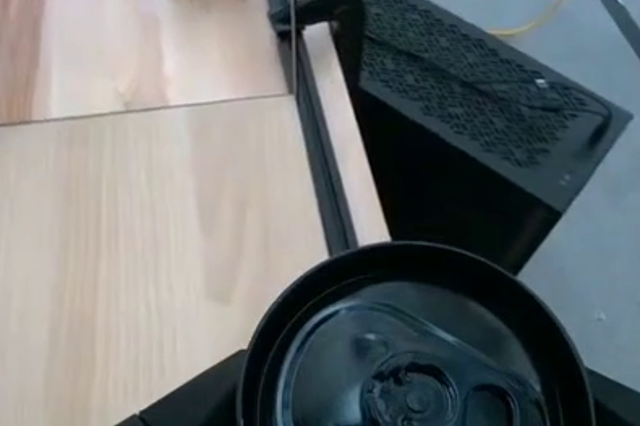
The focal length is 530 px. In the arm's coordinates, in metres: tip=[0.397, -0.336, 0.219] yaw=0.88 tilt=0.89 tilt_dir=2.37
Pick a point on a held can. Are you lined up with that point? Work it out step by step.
Held can: pixel (409, 402)
Where the gripper would land, going straight down: (398, 373)
Gap right in the picture ≈ -0.004 m
Gap up in the picture ≈ -0.017 m
Picture right, in the arm's axes = (cos(yaw), sin(yaw)) = (cos(0.88), sin(0.88)) = (0.637, 0.771)
Picture up, in the arm's axes = (-sin(yaw), cos(yaw)) = (-0.771, 0.637)
Move = gap right × picture right + gap up × picture up = -0.004 × (0.637, 0.771) + (-0.017) × (-0.771, 0.637) = (0.011, -0.014) m
New position = tip + move = (0.397, -0.336) + (0.011, -0.014) = (0.408, -0.350) m
Distance to move = √(0.011² + (-0.014)²) = 0.018 m
Lined up (within 0.02 m)? 0.018 < 0.02, so yes
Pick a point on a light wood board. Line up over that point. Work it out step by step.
Light wood board: pixel (132, 234)
Where the gripper would land, going straight down: (398, 373)
Gap right in the picture ≈ -0.120 m
Gap up in the picture ≈ 0.138 m
Picture right, in the arm's axes = (cos(yaw), sin(yaw)) = (cos(0.88), sin(0.88)) = (0.637, 0.771)
Picture up, in the arm's axes = (-sin(yaw), cos(yaw)) = (-0.771, 0.637)
Move = gap right × picture right + gap up × picture up = -0.120 × (0.637, 0.771) + 0.138 × (-0.771, 0.637) = (-0.183, -0.005) m
New position = tip + move = (0.397, -0.336) + (-0.183, -0.005) = (0.214, -0.341) m
Distance to move = √((-0.183)² + (-0.005)²) = 0.183 m
Lined up before the move (within 0.02 m)? 0.183 ≥ 0.02, so no
